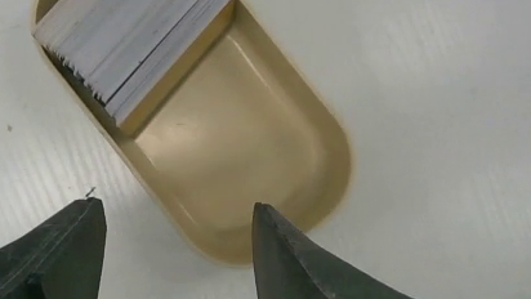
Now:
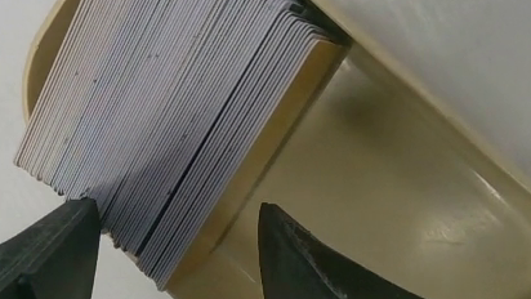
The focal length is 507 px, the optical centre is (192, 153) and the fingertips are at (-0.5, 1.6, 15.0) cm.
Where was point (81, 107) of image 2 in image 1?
[92, 5]
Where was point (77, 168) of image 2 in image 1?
[81, 40]
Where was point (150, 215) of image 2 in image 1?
[122, 75]
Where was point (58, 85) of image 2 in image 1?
out of view
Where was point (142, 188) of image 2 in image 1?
[122, 58]
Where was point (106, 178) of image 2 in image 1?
[101, 48]
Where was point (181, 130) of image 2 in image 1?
[154, 27]
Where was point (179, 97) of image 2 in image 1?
[158, 8]
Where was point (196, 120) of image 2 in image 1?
[165, 22]
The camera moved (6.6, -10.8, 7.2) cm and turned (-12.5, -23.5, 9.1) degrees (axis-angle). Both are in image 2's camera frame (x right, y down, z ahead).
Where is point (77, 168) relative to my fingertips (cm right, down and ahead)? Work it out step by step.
In image 1: (81, 40)
Lens distortion: small
Corrected for the turn = (81, 40) rotated by (12.5, 23.5, -9.1) degrees = (264, -79)
Shift in y = -79 - 168 = -247 px
Pixels from centre = -79 - 153 = -232 px
Depth = (focal length × move down - pixels from centre × move ahead) / shift = (507 × (-10.8) - (-232) × 7.2) / (-247) = (-5475.6 - (-1670.4)) / (-247) = -3805.2 / (-247) = 15.4 cm
Right of the camera = (x - centre x) × depth / focal length = (77 - 192) × 15.4 / 507 = -3.5 cm
Down from the camera = (y - centre y) × depth / focal length = (168 - 153) × 15.4 / 507 = 0.5 cm
Offset = (right, down, depth) - fingertips = (-3.5, 0.5, 15.4) - (-0.5, 1.6, 15.0) = (-3.0, -1.1, 0.4) cm
Is that point where the fingertips would close? maybe
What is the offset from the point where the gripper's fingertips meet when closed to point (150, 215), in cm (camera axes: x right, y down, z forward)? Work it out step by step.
In image 1: (122, 75)
Lens distortion: small
Corrected for the turn = (122, 75) rotated by (12.5, 23.5, -9.1) degrees = (314, -53)
Shift in y = -53 - 215 = -268 px
Pixels from centre = -53 - 153 = -206 px
Depth = (focal length × move down - pixels from centre × move ahead) / shift = (507 × (-10.8) - (-206) × 7.2) / (-268) = (-5475.6 - (-1483.2)) / (-268) = -3992.4 / (-268) = 14.9 cm
Right of the camera = (x - centre x) × depth / focal length = (150 - 192) × 14.9 / 507 = -1.2 cm
Down from the camera = (y - centre y) × depth / focal length = (215 - 153) × 14.9 / 507 = 1.8 cm
Offset = (right, down, depth) - fingertips = (-1.2, 1.8, 14.9) - (-0.5, 1.6, 15.0) = (-0.7, 0.2, -0.1) cm
Is that point where the fingertips would close? yes
